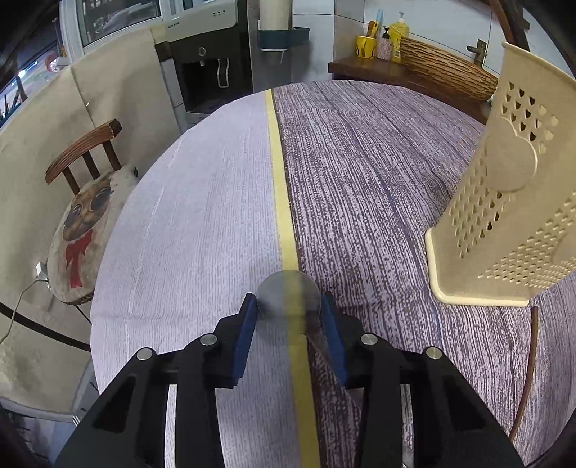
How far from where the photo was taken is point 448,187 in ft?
0.60

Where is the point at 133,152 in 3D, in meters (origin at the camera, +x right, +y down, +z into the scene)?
(-0.533, -0.304, 0.573)

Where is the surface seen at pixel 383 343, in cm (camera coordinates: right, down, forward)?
(3.6, 3.9, 7.2)

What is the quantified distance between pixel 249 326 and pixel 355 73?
0.73m

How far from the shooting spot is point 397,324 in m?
0.12

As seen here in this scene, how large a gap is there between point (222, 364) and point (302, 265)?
8.6cm

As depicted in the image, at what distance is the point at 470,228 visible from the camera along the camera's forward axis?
0.09 m

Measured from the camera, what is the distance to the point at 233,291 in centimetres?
13.3

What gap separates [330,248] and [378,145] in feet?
0.48

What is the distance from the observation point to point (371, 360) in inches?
2.58

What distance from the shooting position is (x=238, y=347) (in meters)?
0.08

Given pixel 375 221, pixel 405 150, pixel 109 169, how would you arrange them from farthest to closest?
1. pixel 109 169
2. pixel 405 150
3. pixel 375 221

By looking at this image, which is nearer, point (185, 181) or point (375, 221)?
point (375, 221)

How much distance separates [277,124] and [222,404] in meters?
0.27

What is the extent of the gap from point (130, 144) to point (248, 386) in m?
0.79

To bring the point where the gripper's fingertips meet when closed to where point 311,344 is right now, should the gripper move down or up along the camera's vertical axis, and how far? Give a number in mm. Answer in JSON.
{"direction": "down", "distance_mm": 23}

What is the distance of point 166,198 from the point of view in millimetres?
180

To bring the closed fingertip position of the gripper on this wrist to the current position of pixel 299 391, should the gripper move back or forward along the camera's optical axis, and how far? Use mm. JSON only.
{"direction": "back", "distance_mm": 31}

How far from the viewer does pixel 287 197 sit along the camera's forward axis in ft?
0.57

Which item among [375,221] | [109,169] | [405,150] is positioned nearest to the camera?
[375,221]

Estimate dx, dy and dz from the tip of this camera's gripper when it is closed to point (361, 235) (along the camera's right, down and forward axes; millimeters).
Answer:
(53, -39, 23)

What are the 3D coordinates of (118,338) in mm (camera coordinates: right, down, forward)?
(-121, 69, 111)

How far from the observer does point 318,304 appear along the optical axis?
0.12 meters

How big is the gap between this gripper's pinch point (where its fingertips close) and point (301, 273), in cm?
1.8

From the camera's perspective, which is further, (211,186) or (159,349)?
(211,186)

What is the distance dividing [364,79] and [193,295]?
28.24 inches

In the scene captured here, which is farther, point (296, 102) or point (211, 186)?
point (296, 102)
